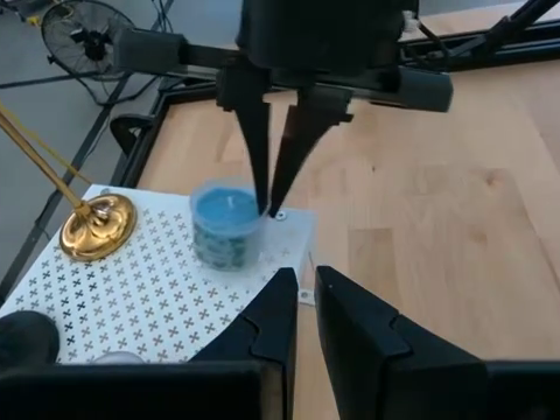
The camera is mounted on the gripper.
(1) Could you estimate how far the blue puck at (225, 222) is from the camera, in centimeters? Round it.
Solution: Maybe 24 cm.
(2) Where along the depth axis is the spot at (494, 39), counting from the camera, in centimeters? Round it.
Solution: 54 cm from the camera.
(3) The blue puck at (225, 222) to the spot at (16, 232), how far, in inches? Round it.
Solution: It's about 79 in.
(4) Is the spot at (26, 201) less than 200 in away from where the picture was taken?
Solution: yes
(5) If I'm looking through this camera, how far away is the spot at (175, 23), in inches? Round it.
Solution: 116 in or so.
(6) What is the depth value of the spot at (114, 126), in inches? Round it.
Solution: The spot at (114, 126) sits about 24 in away.
